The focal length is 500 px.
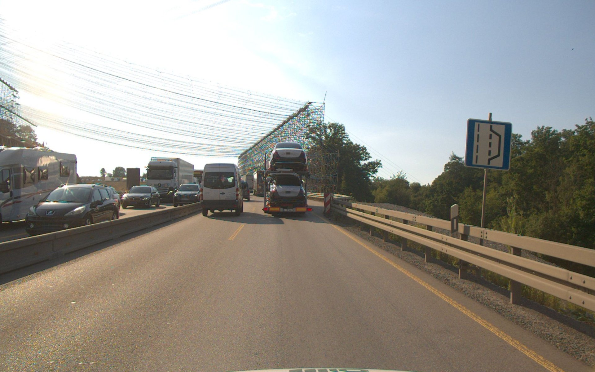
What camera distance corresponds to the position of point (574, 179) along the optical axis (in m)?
76.4

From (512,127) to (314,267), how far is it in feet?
14.1

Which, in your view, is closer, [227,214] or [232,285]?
[232,285]

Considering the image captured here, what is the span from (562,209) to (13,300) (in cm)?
7566

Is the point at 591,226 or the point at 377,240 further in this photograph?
the point at 591,226

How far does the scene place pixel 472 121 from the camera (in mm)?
8935

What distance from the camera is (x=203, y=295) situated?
23.3 ft

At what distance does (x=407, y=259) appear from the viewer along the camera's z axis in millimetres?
11122

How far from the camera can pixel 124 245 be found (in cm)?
1331

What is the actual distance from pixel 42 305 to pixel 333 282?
4269mm

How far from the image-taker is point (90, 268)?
944cm

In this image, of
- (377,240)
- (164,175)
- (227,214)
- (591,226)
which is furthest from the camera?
(591,226)

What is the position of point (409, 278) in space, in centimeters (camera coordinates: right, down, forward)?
(185, 157, 864)

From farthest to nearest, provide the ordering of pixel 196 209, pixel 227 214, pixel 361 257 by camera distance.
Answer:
pixel 196 209 → pixel 227 214 → pixel 361 257

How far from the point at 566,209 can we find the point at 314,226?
6065 cm

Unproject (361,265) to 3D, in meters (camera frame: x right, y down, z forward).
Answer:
(1.20, 1.58, 10.08)

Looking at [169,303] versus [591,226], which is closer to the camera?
[169,303]

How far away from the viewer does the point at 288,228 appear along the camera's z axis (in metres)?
18.9

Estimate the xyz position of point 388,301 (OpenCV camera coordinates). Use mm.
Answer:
(1179, 1547, 6842)

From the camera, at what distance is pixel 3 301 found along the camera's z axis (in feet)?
21.9

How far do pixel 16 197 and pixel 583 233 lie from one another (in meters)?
68.9

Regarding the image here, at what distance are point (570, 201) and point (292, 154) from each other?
56.7 metres

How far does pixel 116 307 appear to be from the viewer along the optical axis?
6448 millimetres
